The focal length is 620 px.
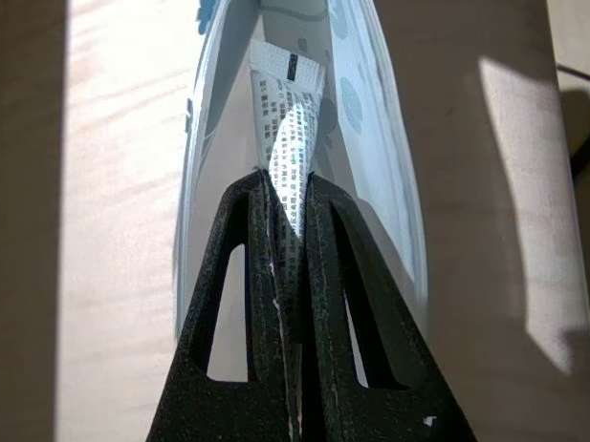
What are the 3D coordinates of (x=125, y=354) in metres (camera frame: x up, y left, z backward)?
(-0.057, 0.072, -0.260)

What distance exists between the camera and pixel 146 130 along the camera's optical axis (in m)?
0.273

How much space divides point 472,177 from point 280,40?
10.8 cm

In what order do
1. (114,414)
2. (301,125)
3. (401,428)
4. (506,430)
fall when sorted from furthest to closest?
1. (114,414)
2. (506,430)
3. (301,125)
4. (401,428)

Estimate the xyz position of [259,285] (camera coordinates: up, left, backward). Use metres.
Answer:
(-0.010, 0.006, -0.099)

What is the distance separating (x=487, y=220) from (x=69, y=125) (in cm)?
19.6

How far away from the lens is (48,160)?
29.6cm

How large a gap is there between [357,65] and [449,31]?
0.355ft

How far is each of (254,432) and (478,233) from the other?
5.98 inches

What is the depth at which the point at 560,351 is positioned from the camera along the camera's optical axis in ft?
0.678

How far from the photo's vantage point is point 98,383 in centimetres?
26.4

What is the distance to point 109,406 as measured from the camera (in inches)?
10.22

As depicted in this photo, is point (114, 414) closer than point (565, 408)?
No

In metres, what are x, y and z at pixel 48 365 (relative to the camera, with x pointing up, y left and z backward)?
(-0.066, 0.113, -0.276)

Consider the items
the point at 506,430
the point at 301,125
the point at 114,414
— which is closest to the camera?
the point at 301,125

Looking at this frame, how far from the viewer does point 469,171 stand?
0.217 metres

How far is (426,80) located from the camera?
22.6 cm

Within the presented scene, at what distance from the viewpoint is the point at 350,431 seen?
7.8cm

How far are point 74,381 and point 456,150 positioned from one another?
0.614ft

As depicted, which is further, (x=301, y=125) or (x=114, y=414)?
(x=114, y=414)

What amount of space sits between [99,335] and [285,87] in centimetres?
18.2

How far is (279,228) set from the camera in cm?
11.0

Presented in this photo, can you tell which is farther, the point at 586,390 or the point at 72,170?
the point at 72,170
